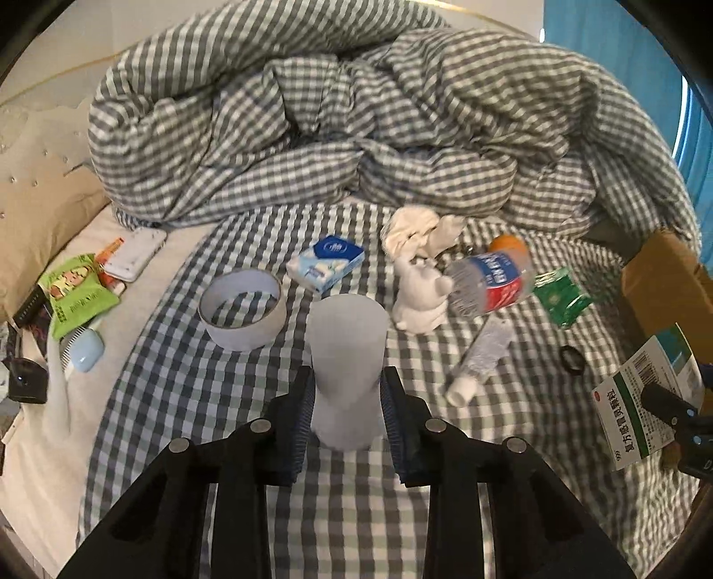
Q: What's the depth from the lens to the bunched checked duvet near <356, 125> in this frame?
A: The distance between the camera and the bunched checked duvet near <356, 125> comes out to 0.337 metres.
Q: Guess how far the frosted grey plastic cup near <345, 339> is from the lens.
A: The depth of the frosted grey plastic cup near <345, 339> is 0.102 metres.
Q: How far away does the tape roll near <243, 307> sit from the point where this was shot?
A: The tape roll near <243, 307> lies at roughly 0.264 metres from the camera.
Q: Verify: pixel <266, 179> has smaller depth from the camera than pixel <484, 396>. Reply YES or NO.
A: NO.
